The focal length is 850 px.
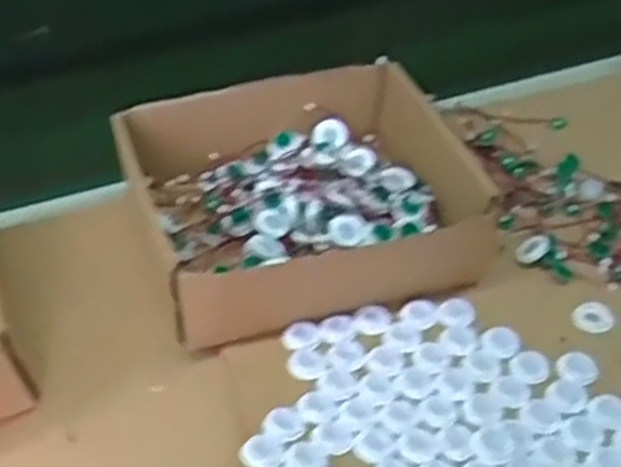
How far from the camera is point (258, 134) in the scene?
63.9 cm

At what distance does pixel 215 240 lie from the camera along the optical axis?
58.5 cm

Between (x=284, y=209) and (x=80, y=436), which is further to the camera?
(x=284, y=209)

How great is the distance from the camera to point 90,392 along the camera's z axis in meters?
0.51

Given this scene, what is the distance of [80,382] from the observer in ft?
1.70

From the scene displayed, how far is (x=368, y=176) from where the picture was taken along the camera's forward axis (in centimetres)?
60.6

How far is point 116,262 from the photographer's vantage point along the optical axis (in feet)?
1.83

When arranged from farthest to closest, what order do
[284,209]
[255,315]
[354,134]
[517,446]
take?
[354,134], [284,209], [255,315], [517,446]

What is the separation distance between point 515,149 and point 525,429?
10.19 inches

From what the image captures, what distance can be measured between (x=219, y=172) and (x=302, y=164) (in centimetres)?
6.1

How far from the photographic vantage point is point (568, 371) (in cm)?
50.9

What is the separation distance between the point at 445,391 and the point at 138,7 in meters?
0.65

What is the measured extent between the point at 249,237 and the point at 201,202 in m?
0.06

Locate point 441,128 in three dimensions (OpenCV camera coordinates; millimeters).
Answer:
(86, -69, 572)

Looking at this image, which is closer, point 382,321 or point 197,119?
point 382,321

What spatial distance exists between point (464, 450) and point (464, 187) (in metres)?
0.17

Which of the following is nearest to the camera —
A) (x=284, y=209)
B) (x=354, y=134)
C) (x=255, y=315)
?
(x=255, y=315)

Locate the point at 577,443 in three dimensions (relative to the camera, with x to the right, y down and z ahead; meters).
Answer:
(0.147, 0.116, 0.470)

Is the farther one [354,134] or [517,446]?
[354,134]

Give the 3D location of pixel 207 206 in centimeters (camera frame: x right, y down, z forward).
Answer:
(-7.5, -2.0, 61.2)

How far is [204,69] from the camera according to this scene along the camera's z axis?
1.03m

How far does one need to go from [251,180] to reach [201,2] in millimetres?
478

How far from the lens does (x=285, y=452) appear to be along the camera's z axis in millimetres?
449
